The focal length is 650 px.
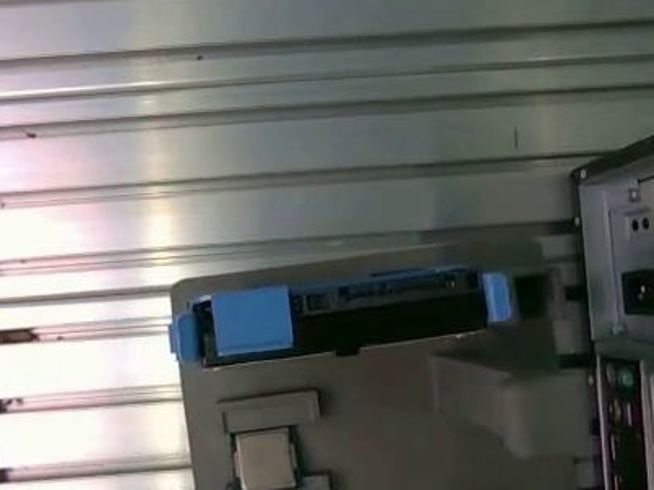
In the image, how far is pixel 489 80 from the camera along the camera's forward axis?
40.3 centimetres

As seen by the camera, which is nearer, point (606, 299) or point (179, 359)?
point (179, 359)

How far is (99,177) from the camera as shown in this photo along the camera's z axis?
0.373 metres

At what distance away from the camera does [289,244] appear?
381mm

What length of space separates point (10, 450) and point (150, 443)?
0.081m

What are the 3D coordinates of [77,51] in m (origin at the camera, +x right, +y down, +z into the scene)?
(-0.150, -0.116, 0.379)

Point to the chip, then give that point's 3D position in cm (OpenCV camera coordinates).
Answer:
(265,459), at (-3.4, 11.9, 34.9)

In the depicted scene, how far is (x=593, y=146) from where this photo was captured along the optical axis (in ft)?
1.330

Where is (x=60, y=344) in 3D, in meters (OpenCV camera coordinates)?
(-0.155, 0.058, 0.361)

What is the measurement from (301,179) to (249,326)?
7.28 inches

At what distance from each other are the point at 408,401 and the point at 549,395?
14.2 centimetres

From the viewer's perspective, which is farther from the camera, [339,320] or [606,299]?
[606,299]

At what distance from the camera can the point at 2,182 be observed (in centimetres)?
36.6

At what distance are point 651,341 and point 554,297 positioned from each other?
0.055 meters

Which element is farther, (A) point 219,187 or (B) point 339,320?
(A) point 219,187

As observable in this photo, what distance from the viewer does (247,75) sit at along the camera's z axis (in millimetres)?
388

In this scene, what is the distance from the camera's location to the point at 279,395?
356 mm

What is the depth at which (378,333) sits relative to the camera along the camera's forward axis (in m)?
0.224
